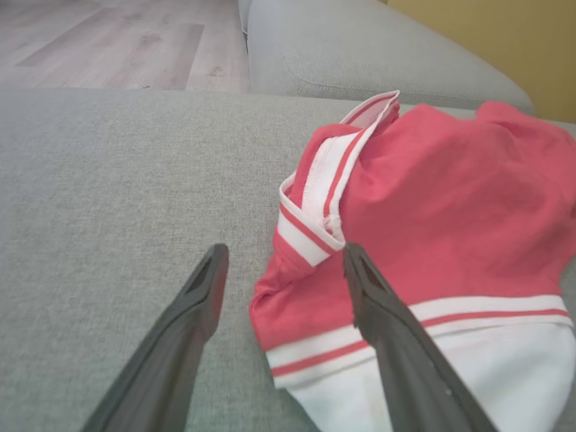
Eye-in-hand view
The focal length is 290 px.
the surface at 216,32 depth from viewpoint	183.5 centimeters
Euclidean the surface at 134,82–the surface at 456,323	141.1 centimeters
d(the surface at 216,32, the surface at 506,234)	210.7 centimeters
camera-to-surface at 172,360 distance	6.3 centimeters
